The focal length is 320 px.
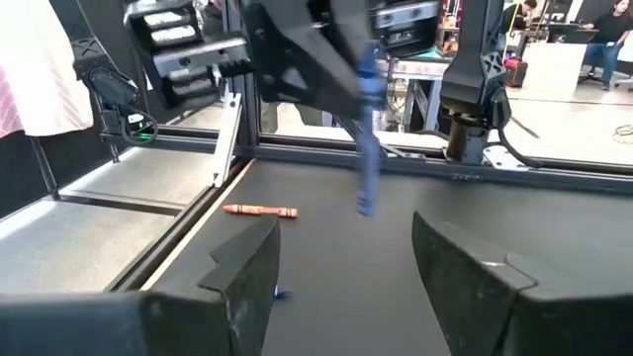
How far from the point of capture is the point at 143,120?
59.9 cm

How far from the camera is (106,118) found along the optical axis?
0.570 metres

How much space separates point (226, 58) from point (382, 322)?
9.01 inches

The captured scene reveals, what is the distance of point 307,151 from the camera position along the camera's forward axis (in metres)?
0.534

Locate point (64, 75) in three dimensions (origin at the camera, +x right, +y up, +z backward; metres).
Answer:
(-1.443, 0.584, -1.844)

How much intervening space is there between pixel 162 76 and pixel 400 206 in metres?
0.331

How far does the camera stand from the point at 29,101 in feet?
5.574

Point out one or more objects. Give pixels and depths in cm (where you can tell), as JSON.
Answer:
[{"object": "red-orange crayon", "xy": [259, 210]}, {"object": "black mat", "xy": [336, 237], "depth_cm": 36.3}]

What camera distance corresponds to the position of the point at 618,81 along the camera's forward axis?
4.098m

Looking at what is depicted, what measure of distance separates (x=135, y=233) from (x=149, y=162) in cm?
89.6

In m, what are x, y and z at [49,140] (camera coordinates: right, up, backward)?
(-1.582, 0.214, -1.909)

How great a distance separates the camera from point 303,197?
44.0 centimetres

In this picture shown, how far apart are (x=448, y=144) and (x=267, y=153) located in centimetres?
29.5

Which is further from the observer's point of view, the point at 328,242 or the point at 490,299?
the point at 328,242

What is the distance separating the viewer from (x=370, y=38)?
0.438 feet

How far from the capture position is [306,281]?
11.97 inches

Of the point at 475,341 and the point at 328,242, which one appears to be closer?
the point at 475,341

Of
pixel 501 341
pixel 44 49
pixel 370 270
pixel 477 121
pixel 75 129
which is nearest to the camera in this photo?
pixel 501 341
